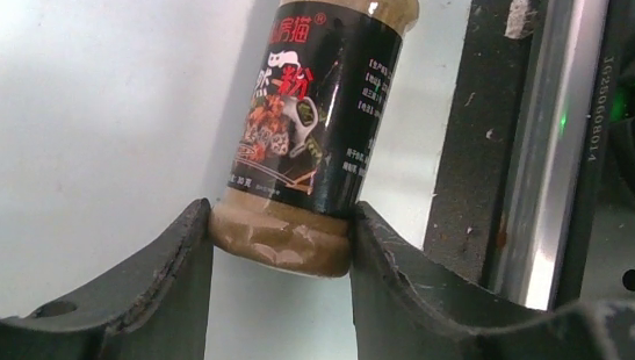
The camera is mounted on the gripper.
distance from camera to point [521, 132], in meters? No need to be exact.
Somewhere near 0.18 meters.
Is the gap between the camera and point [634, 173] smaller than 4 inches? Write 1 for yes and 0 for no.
0
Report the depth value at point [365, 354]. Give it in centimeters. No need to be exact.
That's 12 centimeters.
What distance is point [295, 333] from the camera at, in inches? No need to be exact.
It's roughly 6 inches from the lens.
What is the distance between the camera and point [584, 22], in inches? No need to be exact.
It's 6 inches away.
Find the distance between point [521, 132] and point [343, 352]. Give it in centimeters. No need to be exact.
It's about 10 centimeters.
